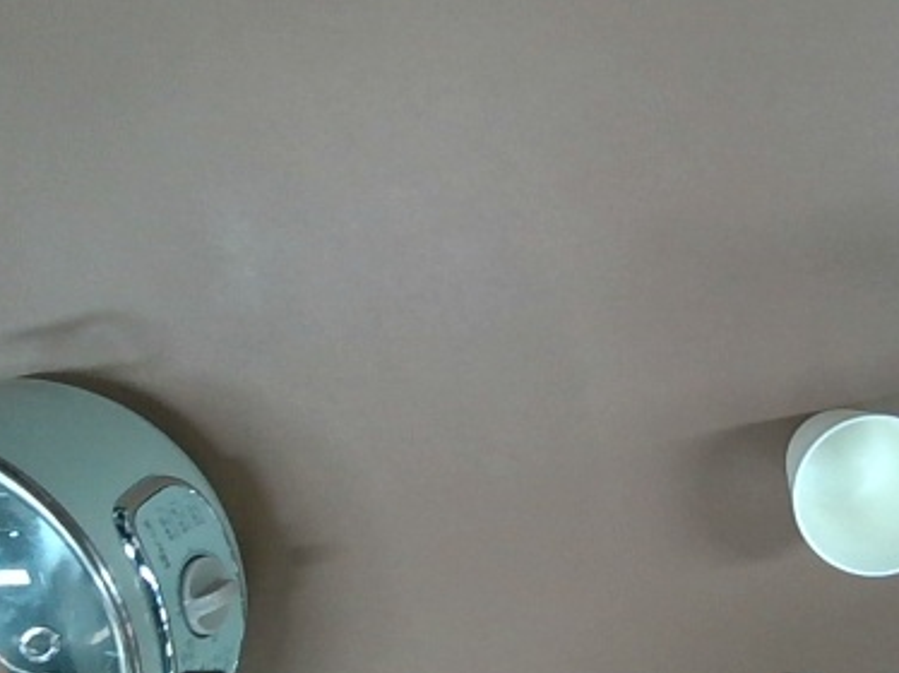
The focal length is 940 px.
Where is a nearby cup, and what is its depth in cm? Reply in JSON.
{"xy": [873, 493], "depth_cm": 46.0}
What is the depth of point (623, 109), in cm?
50.4
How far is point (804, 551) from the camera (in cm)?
52.8
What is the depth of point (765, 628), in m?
0.54
